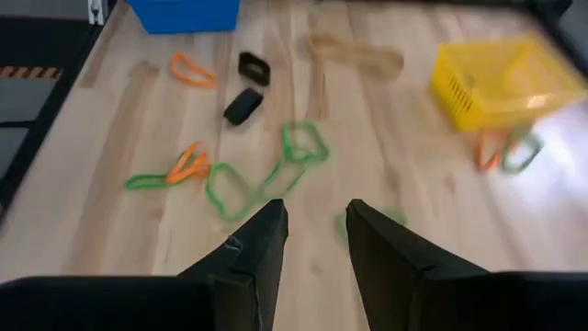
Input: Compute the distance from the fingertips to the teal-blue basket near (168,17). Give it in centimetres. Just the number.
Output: 41.2
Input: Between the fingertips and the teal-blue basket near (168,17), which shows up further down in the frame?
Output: the fingertips
